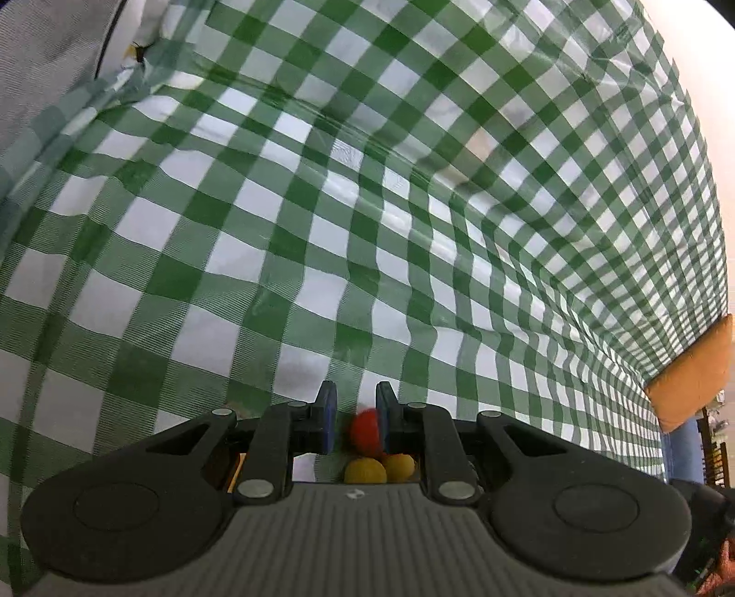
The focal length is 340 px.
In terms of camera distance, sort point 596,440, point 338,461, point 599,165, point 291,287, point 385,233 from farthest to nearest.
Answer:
point 596,440 → point 599,165 → point 385,233 → point 291,287 → point 338,461

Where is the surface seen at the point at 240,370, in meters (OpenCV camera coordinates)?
(-0.063, 0.035, 0.175)

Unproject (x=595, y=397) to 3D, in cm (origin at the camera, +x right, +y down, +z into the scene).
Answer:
(40.9, 15.8, 47.1)

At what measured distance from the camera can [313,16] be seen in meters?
0.22

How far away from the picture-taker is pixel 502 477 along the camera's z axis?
7.0cm

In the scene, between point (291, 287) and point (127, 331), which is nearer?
point (127, 331)

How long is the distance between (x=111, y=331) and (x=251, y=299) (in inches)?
3.31

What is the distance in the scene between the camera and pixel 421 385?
25.3cm

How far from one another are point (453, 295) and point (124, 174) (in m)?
0.29

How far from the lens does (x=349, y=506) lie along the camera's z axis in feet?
0.18

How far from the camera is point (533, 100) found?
0.29 metres

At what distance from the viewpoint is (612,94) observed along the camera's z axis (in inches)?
10.30

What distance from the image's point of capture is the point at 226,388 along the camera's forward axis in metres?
0.17

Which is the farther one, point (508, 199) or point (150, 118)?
point (508, 199)

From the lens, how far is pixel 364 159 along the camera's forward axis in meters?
0.33

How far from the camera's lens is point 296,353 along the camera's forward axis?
0.20m

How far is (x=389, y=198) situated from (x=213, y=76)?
8.61 inches

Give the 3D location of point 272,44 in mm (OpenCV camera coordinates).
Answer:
(-80, -242, 241)

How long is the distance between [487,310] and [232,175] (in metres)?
0.28

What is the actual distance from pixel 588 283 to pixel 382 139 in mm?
440

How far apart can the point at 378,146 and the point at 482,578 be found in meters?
0.37

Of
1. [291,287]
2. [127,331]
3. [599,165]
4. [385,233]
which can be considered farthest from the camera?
[599,165]
